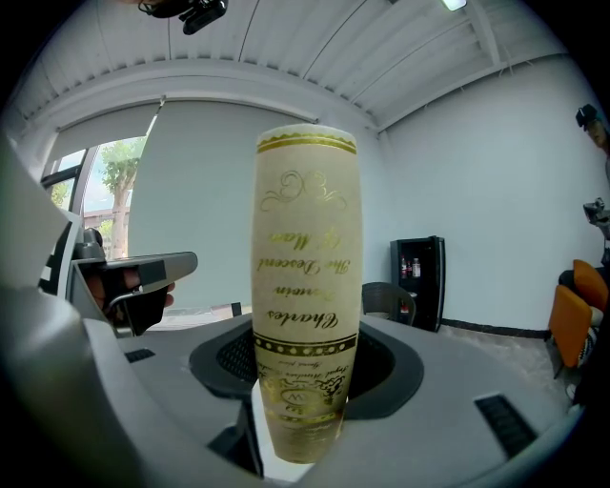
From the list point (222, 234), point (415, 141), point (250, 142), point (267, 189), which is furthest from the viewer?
point (415, 141)

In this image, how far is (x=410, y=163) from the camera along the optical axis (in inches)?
61.03

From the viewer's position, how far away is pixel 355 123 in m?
1.616

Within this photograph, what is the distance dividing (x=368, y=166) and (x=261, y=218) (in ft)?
6.513

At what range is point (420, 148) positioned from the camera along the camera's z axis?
1381mm

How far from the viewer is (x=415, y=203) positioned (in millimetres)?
1575

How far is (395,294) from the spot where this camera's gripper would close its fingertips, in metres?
1.334

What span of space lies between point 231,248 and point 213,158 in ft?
2.584

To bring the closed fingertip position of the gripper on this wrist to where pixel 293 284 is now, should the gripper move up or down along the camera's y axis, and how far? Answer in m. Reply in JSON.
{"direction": "up", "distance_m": 0.035}

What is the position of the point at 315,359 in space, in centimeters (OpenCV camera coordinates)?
(0.5, 5.9, 6.0)

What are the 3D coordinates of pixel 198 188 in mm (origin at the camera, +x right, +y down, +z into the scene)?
(-836, -427, 946)

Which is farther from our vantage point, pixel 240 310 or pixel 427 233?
pixel 427 233

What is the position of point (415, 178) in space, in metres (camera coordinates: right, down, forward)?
(1.455, -0.840, 1.533)

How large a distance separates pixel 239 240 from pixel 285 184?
45.13 inches

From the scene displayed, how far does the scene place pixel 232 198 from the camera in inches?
42.30

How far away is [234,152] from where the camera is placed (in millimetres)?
1091

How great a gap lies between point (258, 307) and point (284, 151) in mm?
78

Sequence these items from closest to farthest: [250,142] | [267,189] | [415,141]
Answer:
[267,189] → [250,142] → [415,141]

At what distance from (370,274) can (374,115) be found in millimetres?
2349

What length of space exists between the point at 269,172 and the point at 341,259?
0.053m

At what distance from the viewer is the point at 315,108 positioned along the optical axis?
1.338m

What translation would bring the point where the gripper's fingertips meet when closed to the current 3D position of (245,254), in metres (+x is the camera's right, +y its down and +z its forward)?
(-0.467, 0.040, 0.994)

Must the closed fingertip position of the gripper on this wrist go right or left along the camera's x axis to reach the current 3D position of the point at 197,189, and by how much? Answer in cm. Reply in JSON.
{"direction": "left", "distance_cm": 83.5}

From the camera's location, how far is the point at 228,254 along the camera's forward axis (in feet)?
3.402

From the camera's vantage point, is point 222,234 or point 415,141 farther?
point 415,141

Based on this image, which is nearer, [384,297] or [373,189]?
[384,297]

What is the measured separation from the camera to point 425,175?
55.28 inches
